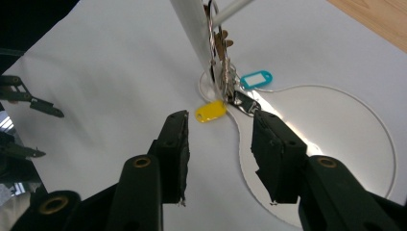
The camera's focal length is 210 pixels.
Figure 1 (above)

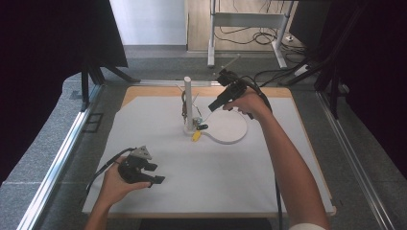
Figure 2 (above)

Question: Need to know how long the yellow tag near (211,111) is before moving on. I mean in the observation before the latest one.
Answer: about 44 millimetres

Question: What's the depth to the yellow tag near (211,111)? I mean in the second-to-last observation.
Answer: about 287 millimetres

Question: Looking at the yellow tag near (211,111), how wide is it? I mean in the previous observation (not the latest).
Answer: about 21 millimetres

